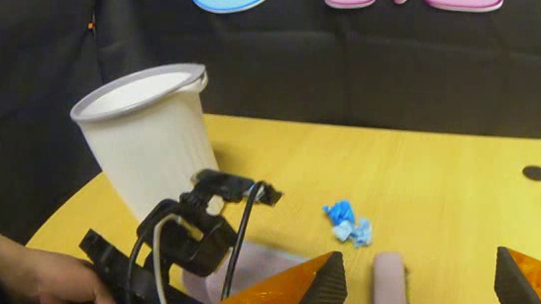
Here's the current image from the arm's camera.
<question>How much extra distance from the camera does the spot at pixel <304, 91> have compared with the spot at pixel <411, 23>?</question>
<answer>227mm</answer>
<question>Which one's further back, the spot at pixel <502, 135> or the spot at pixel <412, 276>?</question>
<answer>the spot at pixel <502, 135></answer>
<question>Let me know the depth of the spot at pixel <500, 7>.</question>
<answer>379mm</answer>
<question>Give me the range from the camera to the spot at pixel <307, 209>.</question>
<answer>518mm</answer>
